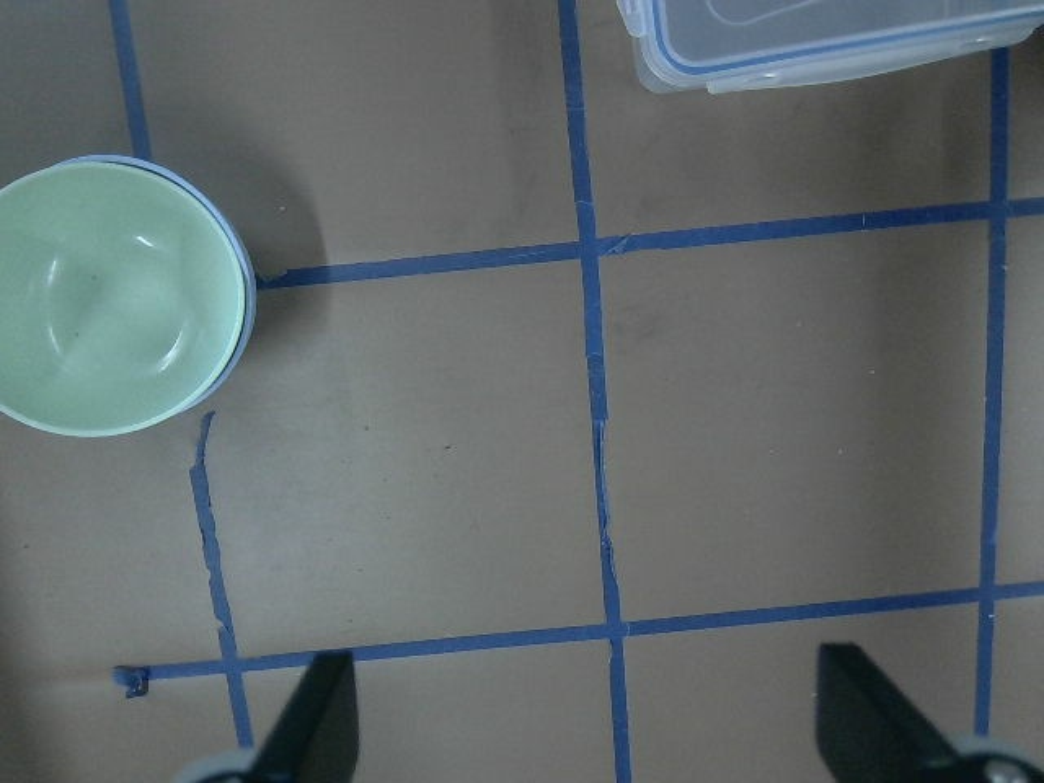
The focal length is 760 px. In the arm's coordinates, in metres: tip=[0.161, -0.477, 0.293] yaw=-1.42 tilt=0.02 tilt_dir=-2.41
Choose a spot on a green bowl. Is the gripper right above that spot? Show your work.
Green bowl: at (121, 273)
Going straight down, the gripper lands at: (541, 424)
Error right in the picture: about -0.235 m
Error up in the picture: about 0.095 m
Picture right, in the arm's axes = (cos(yaw), sin(yaw)) = (cos(-1.42), sin(-1.42)) = (0.150, -0.989)
Picture up, in the arm's axes = (-sin(yaw), cos(yaw)) = (0.989, 0.150)
Move = error right * picture right + error up * picture up = -0.235 * (0.150, -0.989) + 0.095 * (0.989, 0.150) = (0.059, 0.247) m
Target = tip + move = (0.161, -0.477) + (0.059, 0.247) = (0.220, -0.230) m
Distance to move = sqrt(0.059^2 + 0.247^2) = 0.254 m
Lined up (within 0.02 m)? 0.254 >= 0.02, so no
